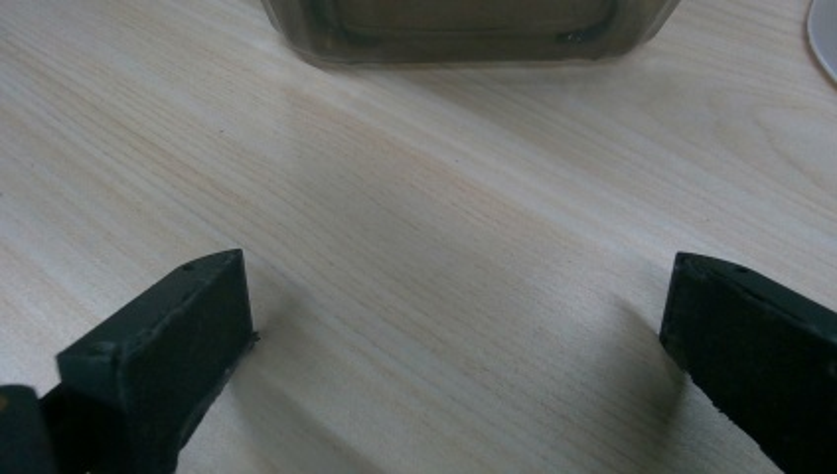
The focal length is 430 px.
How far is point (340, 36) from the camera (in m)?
0.134
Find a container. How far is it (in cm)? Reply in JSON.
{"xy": [338, 30], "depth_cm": 13.3}
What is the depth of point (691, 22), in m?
0.148
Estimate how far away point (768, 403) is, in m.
0.064
